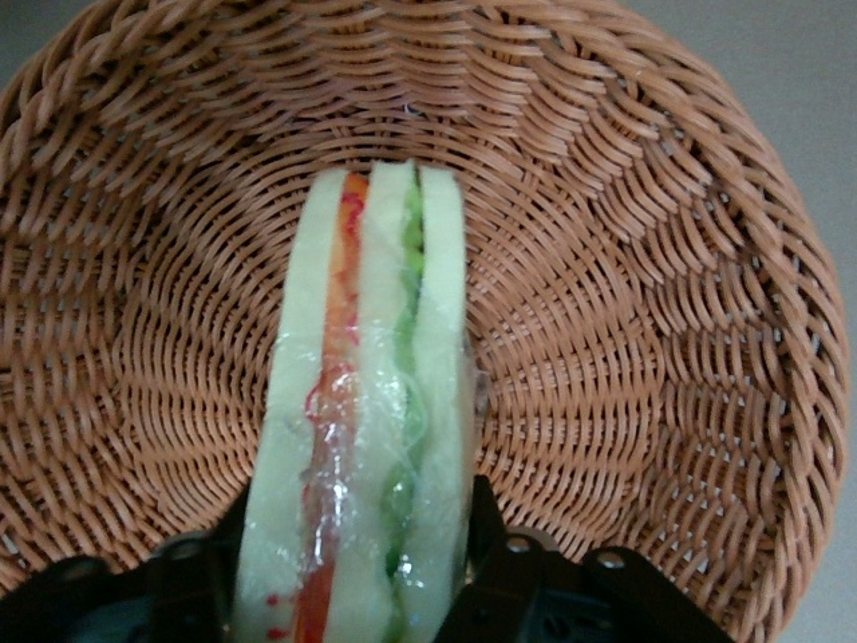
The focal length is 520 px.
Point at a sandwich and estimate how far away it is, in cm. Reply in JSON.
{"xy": [355, 539], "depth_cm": 10.3}
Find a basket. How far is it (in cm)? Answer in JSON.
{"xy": [656, 324], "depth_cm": 18.5}
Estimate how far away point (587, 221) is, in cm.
18.1
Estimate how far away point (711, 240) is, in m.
0.15
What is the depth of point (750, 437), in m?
0.17
